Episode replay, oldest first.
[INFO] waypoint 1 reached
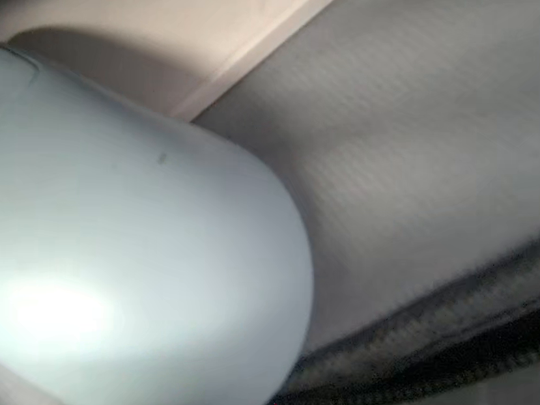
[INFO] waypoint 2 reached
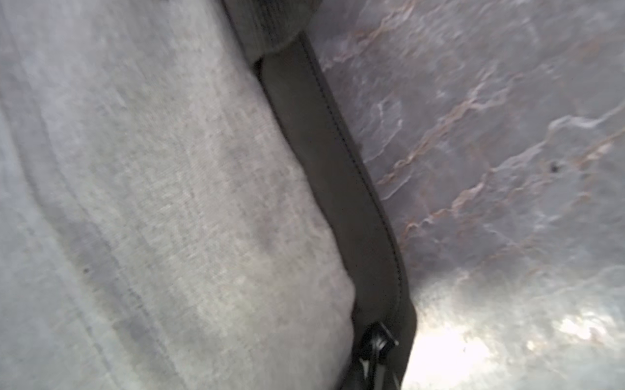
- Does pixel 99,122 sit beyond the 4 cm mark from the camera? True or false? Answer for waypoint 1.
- true
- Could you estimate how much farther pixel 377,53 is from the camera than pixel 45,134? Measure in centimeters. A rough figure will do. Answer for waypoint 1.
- Just about 2 cm.
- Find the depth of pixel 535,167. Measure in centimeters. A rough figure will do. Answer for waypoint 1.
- Close to 9 cm.
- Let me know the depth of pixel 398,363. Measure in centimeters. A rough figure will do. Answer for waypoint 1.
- 10 cm or so.
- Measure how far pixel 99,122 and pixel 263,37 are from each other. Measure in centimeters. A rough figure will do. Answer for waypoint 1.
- ~4 cm
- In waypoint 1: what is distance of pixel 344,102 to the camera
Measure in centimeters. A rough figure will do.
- The camera is 10 cm from pixel 344,102.
